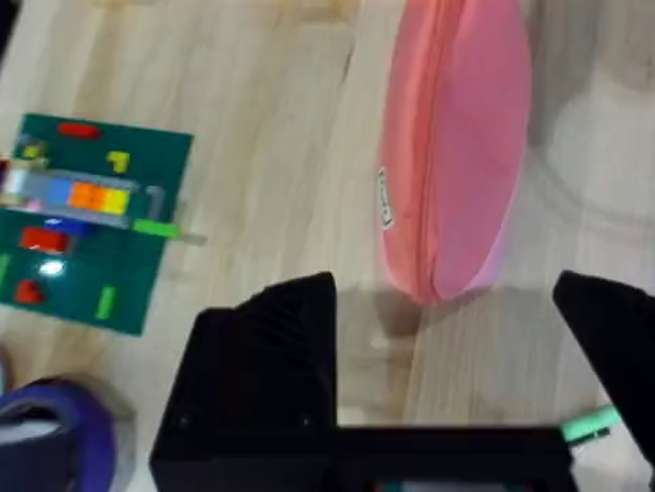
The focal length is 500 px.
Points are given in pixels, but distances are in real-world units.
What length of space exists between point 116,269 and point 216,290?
83 mm

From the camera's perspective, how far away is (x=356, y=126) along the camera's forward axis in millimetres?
375

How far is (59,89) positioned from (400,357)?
0.37 metres

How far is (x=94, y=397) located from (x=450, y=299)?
0.25 metres

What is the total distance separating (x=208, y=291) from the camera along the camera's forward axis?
373 mm

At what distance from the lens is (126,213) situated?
0.33m

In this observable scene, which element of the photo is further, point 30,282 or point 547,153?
point 30,282

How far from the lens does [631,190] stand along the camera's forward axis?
1.078ft

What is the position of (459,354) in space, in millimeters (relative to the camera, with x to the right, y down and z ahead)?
(88, 72, 330)

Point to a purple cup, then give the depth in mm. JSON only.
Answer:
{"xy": [96, 435], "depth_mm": 322}

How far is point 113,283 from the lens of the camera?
0.39 m

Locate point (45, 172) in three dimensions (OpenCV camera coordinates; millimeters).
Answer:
(-195, -51, 348)

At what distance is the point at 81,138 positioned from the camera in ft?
1.37

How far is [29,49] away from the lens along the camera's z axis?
1.479 feet

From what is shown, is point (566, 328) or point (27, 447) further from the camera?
point (566, 328)

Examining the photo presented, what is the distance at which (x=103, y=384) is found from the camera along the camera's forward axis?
372 millimetres

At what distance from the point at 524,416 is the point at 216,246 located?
245 mm
